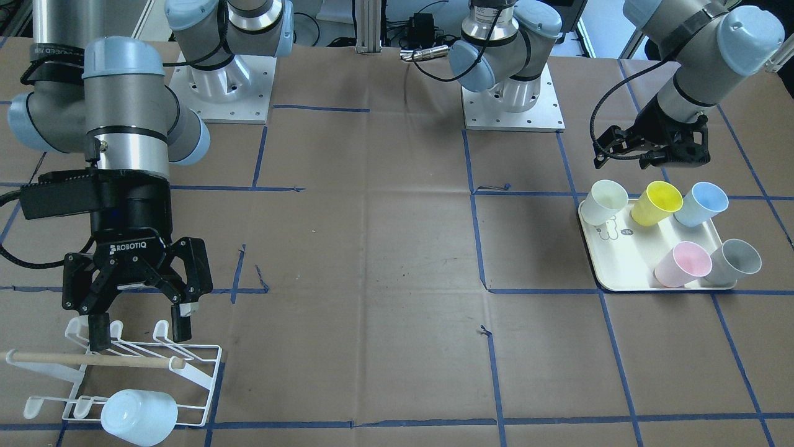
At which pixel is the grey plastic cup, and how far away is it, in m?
(734, 259), 0.879 m
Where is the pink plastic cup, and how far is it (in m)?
(687, 262), 0.875 m
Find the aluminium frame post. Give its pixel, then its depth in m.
(368, 13), 1.090 m
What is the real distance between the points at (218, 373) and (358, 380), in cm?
24.8
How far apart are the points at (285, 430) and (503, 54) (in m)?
0.817
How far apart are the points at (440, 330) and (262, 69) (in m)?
0.813
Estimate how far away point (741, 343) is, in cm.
83.6
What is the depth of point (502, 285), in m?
0.871
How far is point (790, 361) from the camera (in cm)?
82.9
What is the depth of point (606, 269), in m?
0.899
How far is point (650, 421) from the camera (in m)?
0.762
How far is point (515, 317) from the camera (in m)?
0.841
